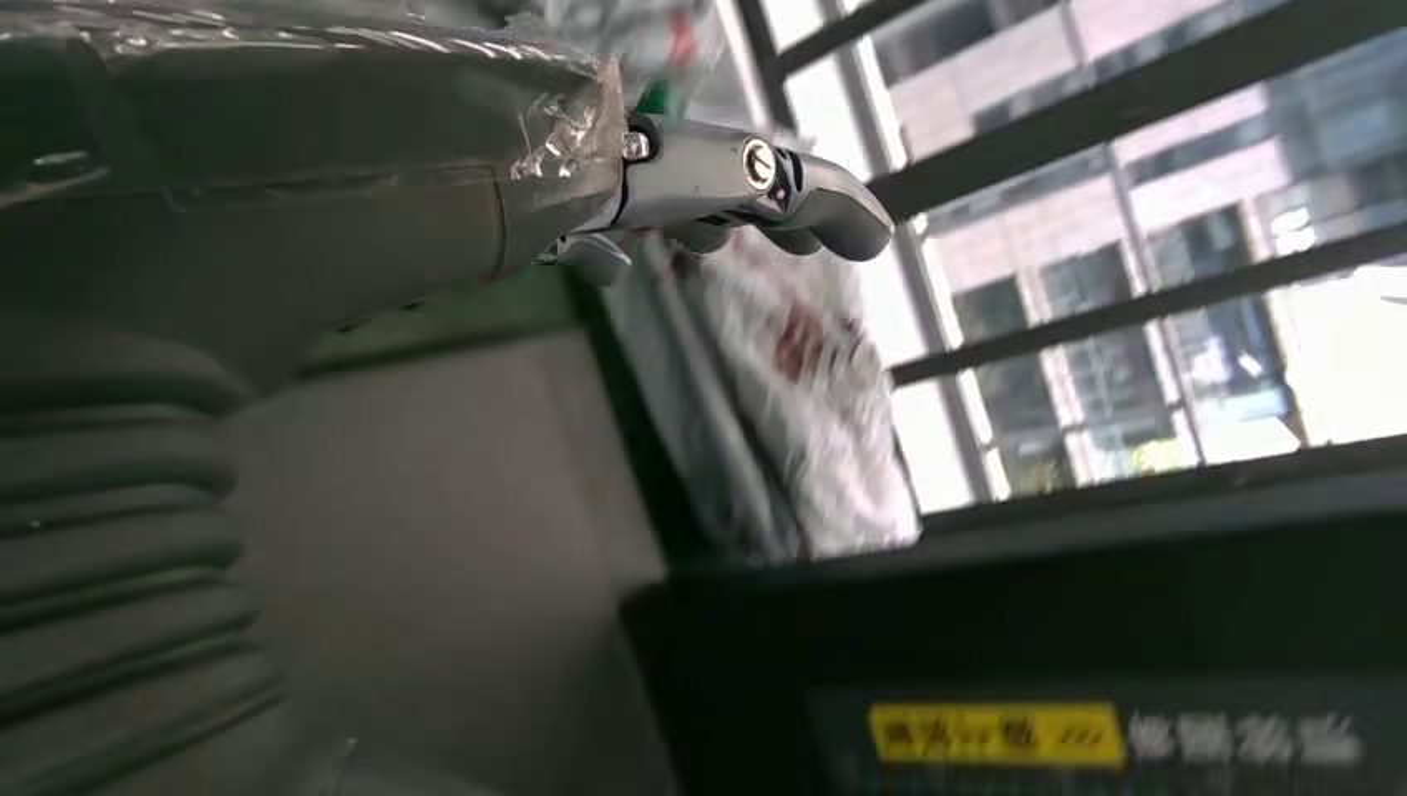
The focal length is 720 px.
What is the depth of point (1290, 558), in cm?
23.7
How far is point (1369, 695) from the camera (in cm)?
23.3
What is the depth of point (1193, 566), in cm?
25.1
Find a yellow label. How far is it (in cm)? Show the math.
Location: (996, 730)
Edges: (873, 735), (1120, 735)
Span in pixels = 1120 − 873 = 247 px
Physical span ≈ 10.2 cm
Depth = focal length × physical span / span in pixels = 720 × 10.2 / 247 = 29.7 cm
